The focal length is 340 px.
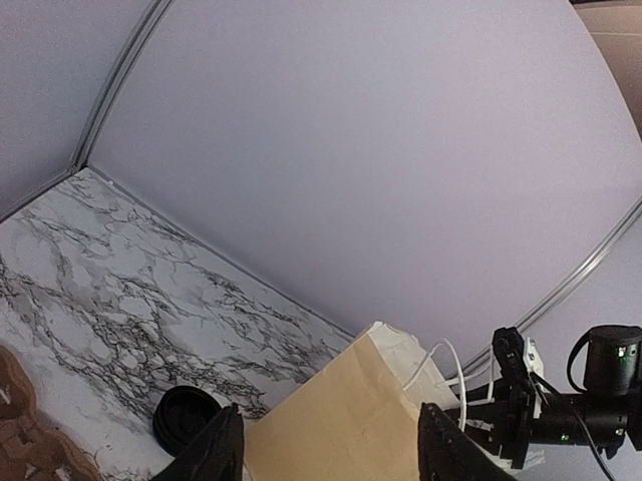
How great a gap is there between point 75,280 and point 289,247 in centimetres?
44.5

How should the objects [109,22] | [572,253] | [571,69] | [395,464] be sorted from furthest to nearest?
[572,253] > [571,69] > [109,22] > [395,464]

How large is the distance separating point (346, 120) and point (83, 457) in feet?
2.14

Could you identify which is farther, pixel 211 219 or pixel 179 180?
pixel 211 219

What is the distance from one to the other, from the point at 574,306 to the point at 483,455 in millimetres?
1003

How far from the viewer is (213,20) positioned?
1.660ft

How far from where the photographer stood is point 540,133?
629 mm

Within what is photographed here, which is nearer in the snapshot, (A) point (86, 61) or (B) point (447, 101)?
(A) point (86, 61)

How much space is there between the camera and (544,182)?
688 mm

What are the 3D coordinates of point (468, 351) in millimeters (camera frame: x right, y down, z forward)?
(434, 318, 943)

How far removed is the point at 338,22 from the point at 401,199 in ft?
1.25

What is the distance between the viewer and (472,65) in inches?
22.15

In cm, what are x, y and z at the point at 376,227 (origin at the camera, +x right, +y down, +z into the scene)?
(10.7, -4.2, 72.8)

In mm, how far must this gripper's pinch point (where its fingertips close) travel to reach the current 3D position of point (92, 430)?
366

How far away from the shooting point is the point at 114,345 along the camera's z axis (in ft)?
1.27

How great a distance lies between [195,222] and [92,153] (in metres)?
0.29

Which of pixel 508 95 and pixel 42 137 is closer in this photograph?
pixel 42 137

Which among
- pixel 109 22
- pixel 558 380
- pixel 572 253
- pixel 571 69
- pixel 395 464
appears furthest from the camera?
pixel 572 253

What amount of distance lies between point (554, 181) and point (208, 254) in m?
0.82

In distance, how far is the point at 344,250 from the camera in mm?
750

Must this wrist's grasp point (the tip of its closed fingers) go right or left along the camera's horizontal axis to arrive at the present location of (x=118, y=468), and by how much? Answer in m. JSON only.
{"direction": "left", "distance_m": 0.235}

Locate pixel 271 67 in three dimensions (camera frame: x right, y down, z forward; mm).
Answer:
(-103, -331, 559)

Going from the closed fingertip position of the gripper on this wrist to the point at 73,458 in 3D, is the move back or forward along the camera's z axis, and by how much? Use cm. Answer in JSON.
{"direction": "forward", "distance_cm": 12.6}

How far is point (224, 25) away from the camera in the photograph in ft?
1.68

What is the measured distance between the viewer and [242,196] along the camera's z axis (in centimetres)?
67.9

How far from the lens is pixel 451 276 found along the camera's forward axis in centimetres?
80.0

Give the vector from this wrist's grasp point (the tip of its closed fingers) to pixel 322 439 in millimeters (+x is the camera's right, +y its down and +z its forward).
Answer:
(-6, 141, 213)
